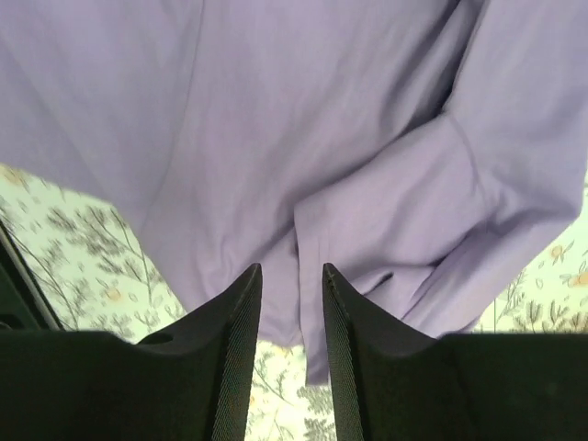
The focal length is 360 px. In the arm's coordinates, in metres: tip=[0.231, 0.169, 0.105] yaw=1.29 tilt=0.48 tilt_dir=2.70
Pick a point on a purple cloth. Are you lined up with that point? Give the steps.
Purple cloth: at (287, 135)
Going straight down, the gripper lands at: (280, 198)
Error right in the picture: about 0.004 m
Error up in the picture: about 0.040 m
Picture right, in the arm's axes = (cos(yaw), sin(yaw)) = (cos(1.29), sin(1.29)) = (0.277, 0.961)
Picture up, in the arm's axes = (-sin(yaw), cos(yaw)) = (-0.961, 0.277)
Move = error right * picture right + error up * picture up = 0.004 * (0.277, 0.961) + 0.040 * (-0.961, 0.277) = (-0.037, 0.015) m
Goal = tip + move = (0.231, 0.169) + (-0.037, 0.015) = (0.194, 0.184) m
Distance to move = sqrt((-0.037)^2 + 0.015^2) = 0.040 m
Lined up (within 0.02 m)? 0.040 >= 0.02, so no
